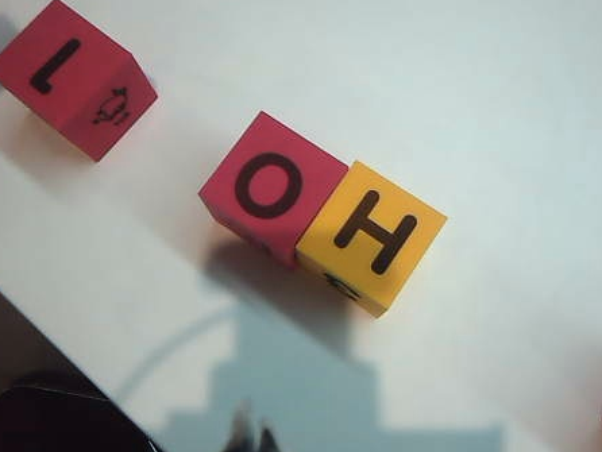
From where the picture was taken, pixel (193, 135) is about 0.34 meters away.
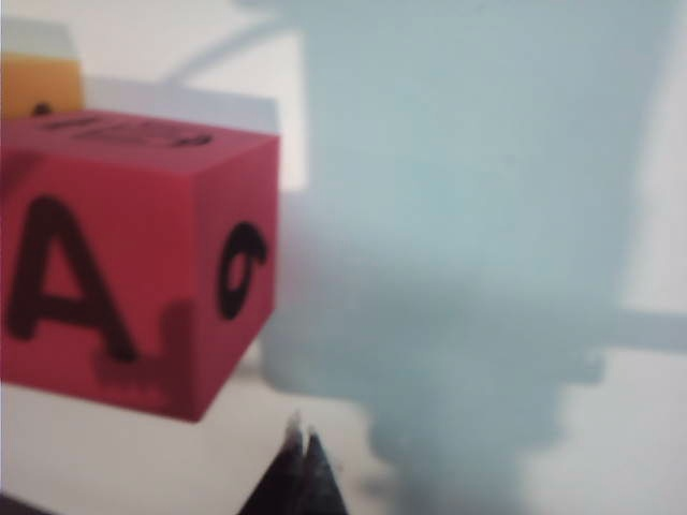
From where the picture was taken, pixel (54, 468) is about 0.18 meters away.
